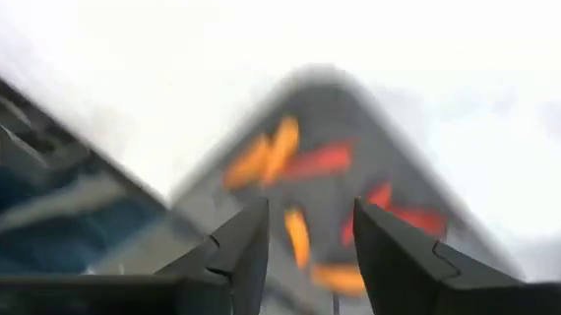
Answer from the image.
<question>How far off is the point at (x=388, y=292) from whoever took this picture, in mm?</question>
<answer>79 mm</answer>
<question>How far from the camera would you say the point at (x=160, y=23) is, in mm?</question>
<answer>240 mm</answer>
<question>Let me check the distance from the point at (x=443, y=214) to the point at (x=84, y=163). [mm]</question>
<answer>306 mm</answer>
